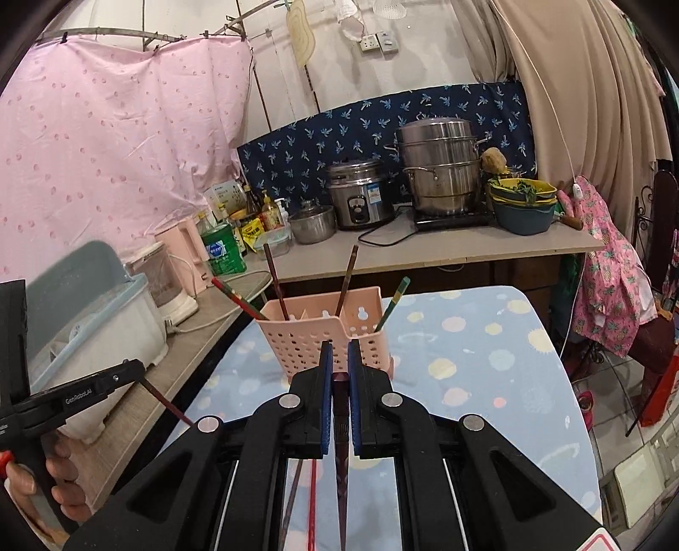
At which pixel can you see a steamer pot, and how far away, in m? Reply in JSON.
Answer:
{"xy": [437, 170], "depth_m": 0.716}

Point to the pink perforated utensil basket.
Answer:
(316, 339)

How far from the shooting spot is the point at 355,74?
0.967 m

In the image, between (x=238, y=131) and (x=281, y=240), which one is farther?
(x=238, y=131)

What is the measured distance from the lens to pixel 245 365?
51.3cm

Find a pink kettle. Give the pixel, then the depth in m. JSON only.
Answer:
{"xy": [180, 244], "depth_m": 0.705}

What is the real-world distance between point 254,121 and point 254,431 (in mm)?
1521

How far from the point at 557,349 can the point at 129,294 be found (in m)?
1.465

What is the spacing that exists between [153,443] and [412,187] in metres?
1.009

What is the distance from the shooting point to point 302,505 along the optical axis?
240mm

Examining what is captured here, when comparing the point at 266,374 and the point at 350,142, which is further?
the point at 350,142

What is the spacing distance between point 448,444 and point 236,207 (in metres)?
1.330

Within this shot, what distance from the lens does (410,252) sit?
727 mm

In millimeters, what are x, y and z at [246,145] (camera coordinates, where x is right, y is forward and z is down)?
(-490, 1166, -724)

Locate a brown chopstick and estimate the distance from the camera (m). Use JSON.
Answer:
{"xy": [290, 503], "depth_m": 0.242}

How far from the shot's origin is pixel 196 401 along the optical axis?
0.441 metres

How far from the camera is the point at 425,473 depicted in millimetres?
47

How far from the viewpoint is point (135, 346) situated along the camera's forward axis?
40.3cm

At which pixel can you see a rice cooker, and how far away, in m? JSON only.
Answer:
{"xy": [361, 195], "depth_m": 0.914}

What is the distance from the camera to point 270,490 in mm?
42

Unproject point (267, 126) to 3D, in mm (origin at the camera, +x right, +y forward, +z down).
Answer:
(-391, 1183, -849)

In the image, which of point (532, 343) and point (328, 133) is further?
point (328, 133)
